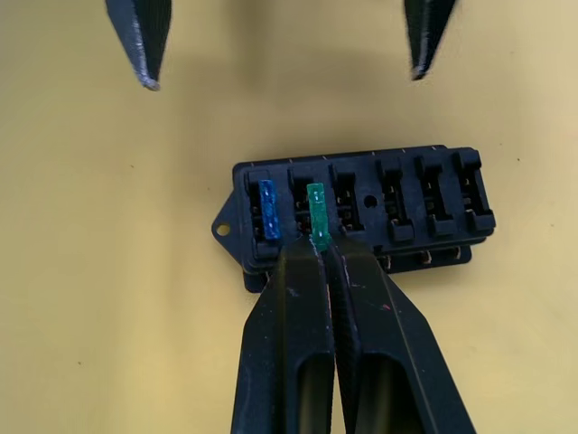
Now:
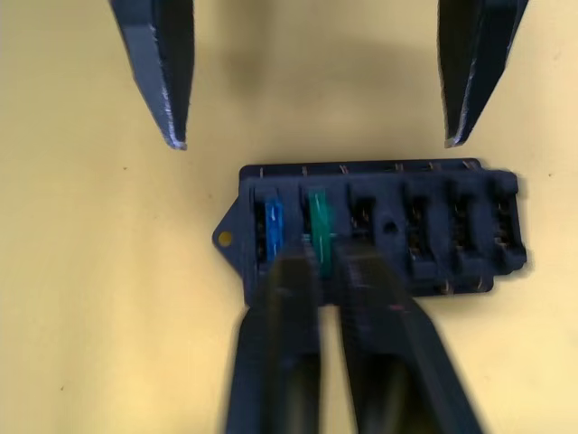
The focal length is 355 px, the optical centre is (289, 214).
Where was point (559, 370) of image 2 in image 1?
[537, 332]
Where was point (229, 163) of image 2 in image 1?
[224, 162]
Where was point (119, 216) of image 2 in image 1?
[128, 213]
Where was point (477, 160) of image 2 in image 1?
[443, 145]
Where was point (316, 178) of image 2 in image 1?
[301, 163]
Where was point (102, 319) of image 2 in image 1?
[116, 305]
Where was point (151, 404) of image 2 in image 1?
[163, 381]
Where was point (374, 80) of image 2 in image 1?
[348, 83]
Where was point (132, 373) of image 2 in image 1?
[144, 353]
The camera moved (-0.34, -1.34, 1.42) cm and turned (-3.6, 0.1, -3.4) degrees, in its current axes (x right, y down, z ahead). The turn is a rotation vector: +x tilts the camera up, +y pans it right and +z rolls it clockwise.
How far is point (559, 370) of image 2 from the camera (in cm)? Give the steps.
In image 1: (537, 332)
Lens distortion: small
Without the rotation = (537, 332) rotated by (3.6, -0.1, 3.4) degrees = (525, 322)
Shift in y = 322 − 370 = -48 px
Pixels from centre = 322 − 214 = 108 px
Depth = (focal length × move down − pixels from centre × move ahead) / shift = (355 × (-1.34) − 108 × 1.42) / (-48) = (-475.7 − 153.36) / (-48) = -629.06 / (-48) = 13.1 cm
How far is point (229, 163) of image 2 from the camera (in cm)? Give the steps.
In image 1: (224, 162)
Lens distortion: small
Without the rotation = (224, 162) rotated by (3.6, -0.1, 3.4) degrees = (227, 135)
Shift in y = 135 − 163 = -28 px
Pixels from centre = 135 − 214 = -79 px
Depth = (focal length × move down − pixels from centre × move ahead) / shift = (355 × (-1.34) − (-79) × 1.42) / (-28) = (-475.7 − (-112.18)) / (-28) = -363.52 / (-28) = 13.0 cm
